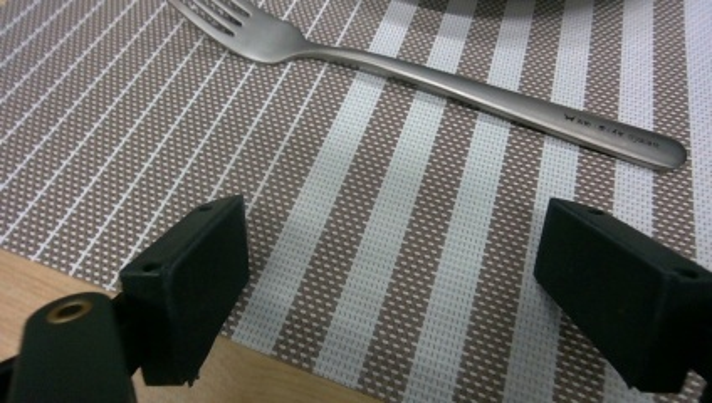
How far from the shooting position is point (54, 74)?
0.134m

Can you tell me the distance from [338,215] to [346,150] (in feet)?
0.076

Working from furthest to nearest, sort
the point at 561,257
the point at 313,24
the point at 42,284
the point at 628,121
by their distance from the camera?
the point at 313,24 → the point at 628,121 → the point at 42,284 → the point at 561,257

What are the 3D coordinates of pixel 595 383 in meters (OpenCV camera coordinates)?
(0.058, 0.044, 0.088)

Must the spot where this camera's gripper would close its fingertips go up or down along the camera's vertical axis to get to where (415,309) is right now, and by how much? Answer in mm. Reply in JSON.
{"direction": "down", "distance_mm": 22}

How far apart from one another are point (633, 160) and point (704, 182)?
21 mm

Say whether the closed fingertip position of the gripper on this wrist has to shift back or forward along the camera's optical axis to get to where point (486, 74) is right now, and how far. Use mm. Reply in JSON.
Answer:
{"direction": "forward", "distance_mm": 20}

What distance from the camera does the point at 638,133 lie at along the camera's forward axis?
115mm

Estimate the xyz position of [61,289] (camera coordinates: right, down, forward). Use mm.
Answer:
(-81, 24, 100)

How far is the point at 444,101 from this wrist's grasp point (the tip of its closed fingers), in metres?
0.049

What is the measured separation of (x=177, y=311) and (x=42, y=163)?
9.6 centimetres

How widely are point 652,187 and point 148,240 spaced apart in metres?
0.152

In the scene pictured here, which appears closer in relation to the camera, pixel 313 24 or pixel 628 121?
pixel 628 121

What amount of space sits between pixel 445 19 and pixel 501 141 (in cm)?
6.1

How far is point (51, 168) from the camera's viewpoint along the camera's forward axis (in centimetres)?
11.6

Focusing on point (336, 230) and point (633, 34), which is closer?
point (336, 230)

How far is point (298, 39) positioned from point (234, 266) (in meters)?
0.095

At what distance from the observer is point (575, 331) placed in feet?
0.305

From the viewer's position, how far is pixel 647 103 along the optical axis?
125 millimetres

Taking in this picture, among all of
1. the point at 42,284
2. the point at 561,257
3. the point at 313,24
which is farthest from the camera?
the point at 313,24

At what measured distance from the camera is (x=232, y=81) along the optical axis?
132 millimetres

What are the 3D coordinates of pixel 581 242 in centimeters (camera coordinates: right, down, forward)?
(4.6, 0.8, 7.3)

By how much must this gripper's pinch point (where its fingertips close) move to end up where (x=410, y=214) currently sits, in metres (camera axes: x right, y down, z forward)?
(0.007, -0.003, -0.004)

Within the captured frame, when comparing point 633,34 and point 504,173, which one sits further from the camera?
point 633,34

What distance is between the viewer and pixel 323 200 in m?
0.110

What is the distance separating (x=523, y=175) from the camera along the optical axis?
113 millimetres

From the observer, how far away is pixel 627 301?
0.207 feet
